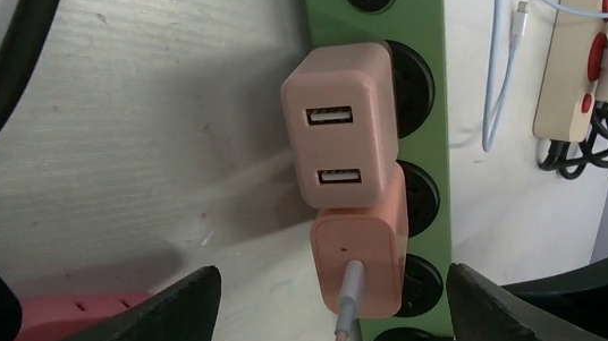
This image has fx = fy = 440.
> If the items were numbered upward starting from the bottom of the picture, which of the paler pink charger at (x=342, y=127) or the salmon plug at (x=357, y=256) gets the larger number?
the paler pink charger
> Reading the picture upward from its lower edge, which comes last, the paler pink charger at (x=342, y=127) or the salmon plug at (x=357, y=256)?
the paler pink charger
